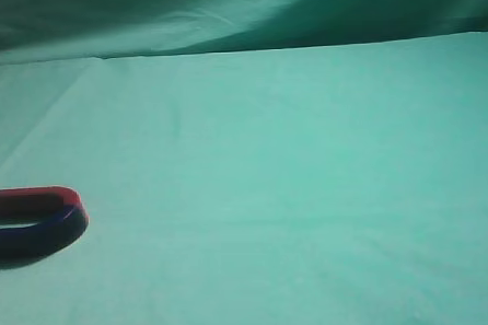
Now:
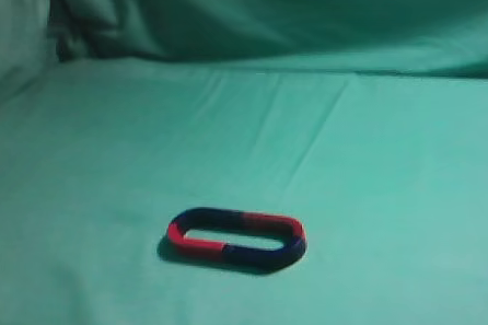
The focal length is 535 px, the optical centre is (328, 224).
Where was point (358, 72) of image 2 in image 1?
[103, 58]
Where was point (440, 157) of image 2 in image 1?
[208, 119]
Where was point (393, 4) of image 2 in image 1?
out of view
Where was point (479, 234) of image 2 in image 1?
[263, 184]
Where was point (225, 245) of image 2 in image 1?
out of view
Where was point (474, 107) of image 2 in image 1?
[242, 73]
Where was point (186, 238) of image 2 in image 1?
out of view
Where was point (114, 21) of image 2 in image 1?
out of view
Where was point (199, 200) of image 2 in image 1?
out of view
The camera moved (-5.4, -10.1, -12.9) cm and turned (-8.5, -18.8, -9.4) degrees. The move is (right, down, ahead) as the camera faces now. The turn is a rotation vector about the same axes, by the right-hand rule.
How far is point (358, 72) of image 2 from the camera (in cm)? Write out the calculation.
Match in image 1: (103, 58)
Lens distortion: small
Corrected for the turn = (103, 58) rotated by (8.5, 18.8, 9.4) degrees = (318, -39)
Parallax in y = -39 - 72 = -111 px
Pixels from centre = -39 - 224 = -263 px
Depth = (focal length * move down - pixels from centre * move ahead) / parallax = (535 * (-10.1) - (-263) * (-12.9)) / (-111) = (-5403.5 - 3392.7) / (-111) = -8796.2 / (-111) = 79.2 cm
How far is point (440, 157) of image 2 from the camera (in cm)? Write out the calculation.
Match in image 1: (208, 119)
Lens distortion: small
Corrected for the turn = (208, 119) rotated by (8.5, 18.8, 9.4) degrees = (410, 31)
Parallax in y = 31 - 157 = -126 px
Pixels from centre = 31 - 224 = -193 px
Depth = (focal length * move down - pixels from centre * move ahead) / parallax = (535 * (-10.1) - (-193) * (-12.9)) / (-126) = (-5403.5 - 2489.7) / (-126) = -7893.2 / (-126) = 62.6 cm
